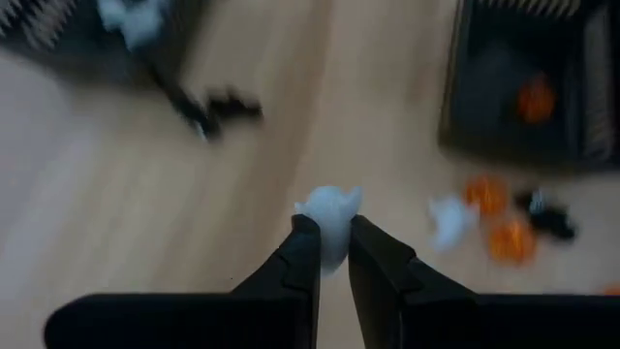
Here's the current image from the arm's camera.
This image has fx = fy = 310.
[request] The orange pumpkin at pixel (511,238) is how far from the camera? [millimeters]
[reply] The orange pumpkin at pixel (511,238) sits about 174 mm away.
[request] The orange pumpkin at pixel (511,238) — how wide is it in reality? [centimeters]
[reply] Roughly 2.6 cm.
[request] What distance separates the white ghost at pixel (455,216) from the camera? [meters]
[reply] The white ghost at pixel (455,216) sits about 0.175 m away.
